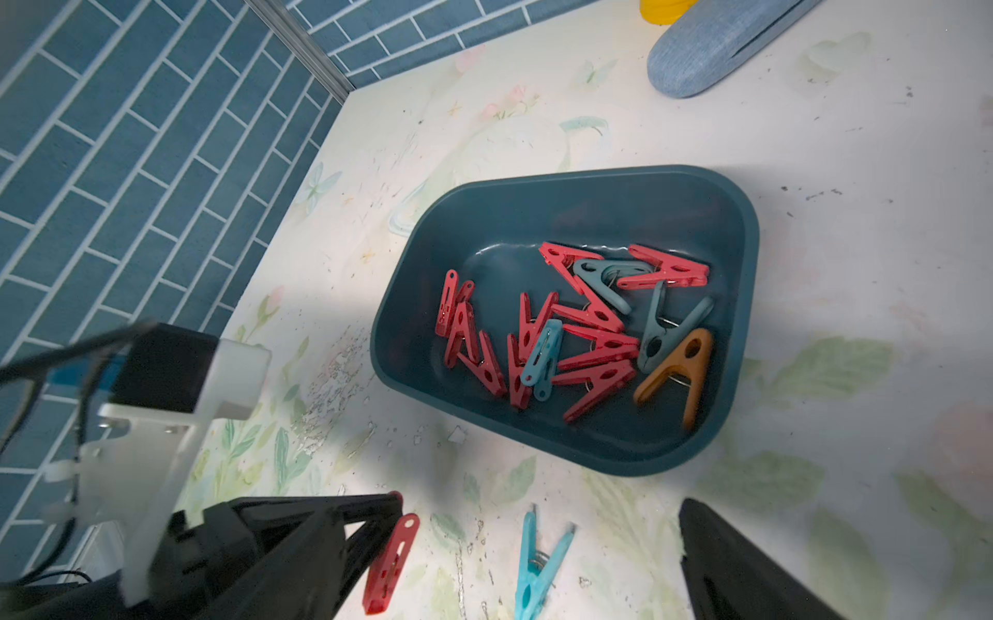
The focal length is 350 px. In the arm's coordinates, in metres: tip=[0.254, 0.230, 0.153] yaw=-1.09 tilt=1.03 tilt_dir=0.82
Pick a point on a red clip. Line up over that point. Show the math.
Red clip: at (608, 377)
Spot straight below the gripper: (619, 518)
Gap right in the picture ≈ 0.007 m (measured in the arm's xy plane; from this camera angle, the point appears left of the landing spot)
Gap up in the picture ≈ 0.078 m
Picture right, in the arm's axes = (cos(yaw), sin(yaw)) = (cos(-1.09), sin(-1.09)) = (0.462, -0.887)
Picture up, in the arm's axes = (-sin(yaw), cos(yaw)) = (0.887, 0.462)
Move = gap right · picture right + gap up · picture up = 0.007 · (0.462, -0.887) + 0.078 · (0.887, 0.462) = (0.072, 0.030) m
Target = tip + move = (0.254, 0.230) + (0.072, 0.030) = (0.326, 0.260) m
Distance to move = √(0.072² + 0.030²) = 0.078 m
Lined up already (within 0.02 m)? 0.078 ≥ 0.02, so no
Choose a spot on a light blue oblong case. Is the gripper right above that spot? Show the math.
Light blue oblong case: at (722, 31)
Spot straight below the gripper: (619, 518)
Gap right in the picture ≈ 0.129 m
Gap up in the picture ≈ 0.307 m
Picture right, in the arm's axes = (cos(yaw), sin(yaw)) = (cos(-1.09), sin(-1.09)) = (0.462, -0.887)
Picture up, in the arm's axes = (-sin(yaw), cos(yaw)) = (0.887, 0.462)
Move = gap right · picture right + gap up · picture up = 0.129 · (0.462, -0.887) + 0.307 · (0.887, 0.462) = (0.332, 0.027) m
Target = tip + move = (0.254, 0.230) + (0.332, 0.027) = (0.586, 0.257) m
Distance to move = √(0.332² + 0.027²) = 0.333 m
Lined up (within 0.02 m)? 0.333 ≥ 0.02, so no
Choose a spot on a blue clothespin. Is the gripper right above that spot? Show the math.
Blue clothespin: at (539, 567)
Spot straight below the gripper: (619, 518)
Gap right in the picture ≈ -0.052 m
Gap up in the picture ≈ -0.026 m
Picture right, in the arm's axes = (cos(yaw), sin(yaw)) = (cos(-1.09), sin(-1.09)) = (0.462, -0.887)
Picture up, in the arm's axes = (-sin(yaw), cos(yaw)) = (0.887, 0.462)
Move = gap right · picture right + gap up · picture up = -0.052 · (0.462, -0.887) + (-0.026) · (0.887, 0.462) = (-0.047, 0.034) m
Target = tip + move = (0.254, 0.230) + (-0.047, 0.034) = (0.207, 0.264) m
Distance to move = √((-0.047)² + 0.034²) = 0.058 m
Lined up (within 0.02 m)? 0.058 ≥ 0.02, so no
